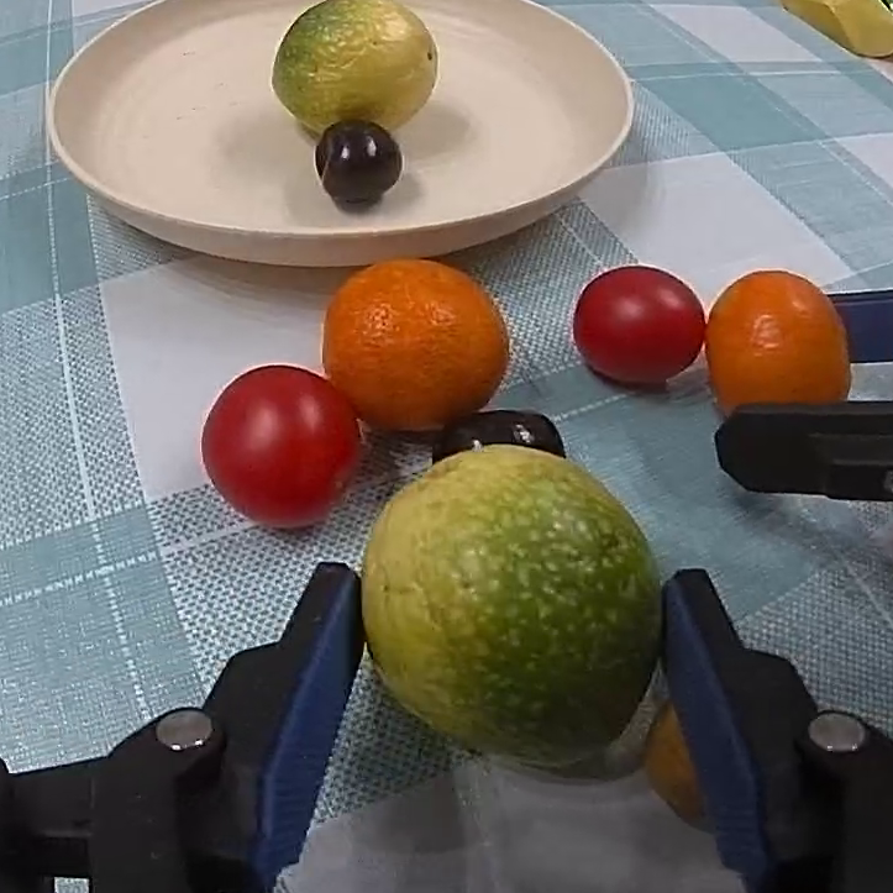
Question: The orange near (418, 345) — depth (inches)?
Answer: It's about 6.1 inches away.

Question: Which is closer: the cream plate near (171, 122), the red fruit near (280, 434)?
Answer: The red fruit is closer.

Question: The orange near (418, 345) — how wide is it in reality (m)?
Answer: Somewhere near 0.040 metres.

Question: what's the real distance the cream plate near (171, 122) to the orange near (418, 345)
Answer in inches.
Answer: I get 6.5 inches.

